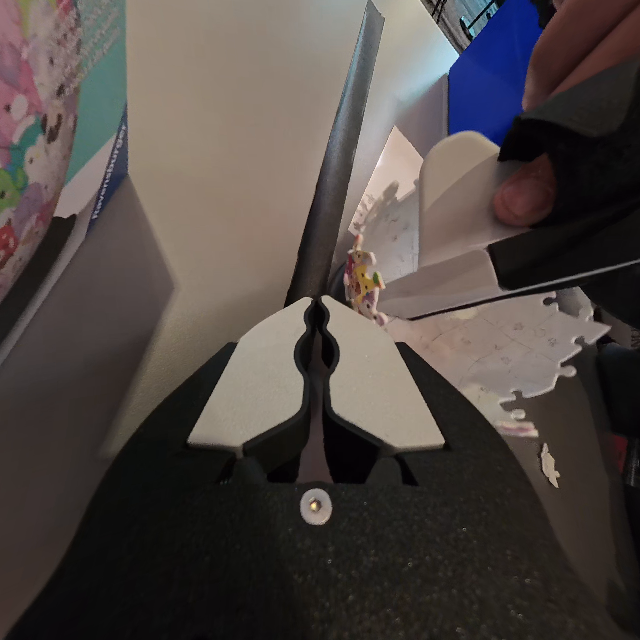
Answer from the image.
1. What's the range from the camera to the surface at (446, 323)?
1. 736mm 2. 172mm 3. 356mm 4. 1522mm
2
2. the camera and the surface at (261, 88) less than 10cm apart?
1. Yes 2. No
2
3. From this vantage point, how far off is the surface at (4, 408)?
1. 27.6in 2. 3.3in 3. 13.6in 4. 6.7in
2
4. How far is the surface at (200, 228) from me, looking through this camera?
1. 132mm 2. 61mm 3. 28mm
1
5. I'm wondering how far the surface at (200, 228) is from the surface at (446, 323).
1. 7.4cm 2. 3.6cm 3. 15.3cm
3
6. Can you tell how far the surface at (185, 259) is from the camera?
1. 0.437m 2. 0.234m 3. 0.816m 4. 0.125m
4
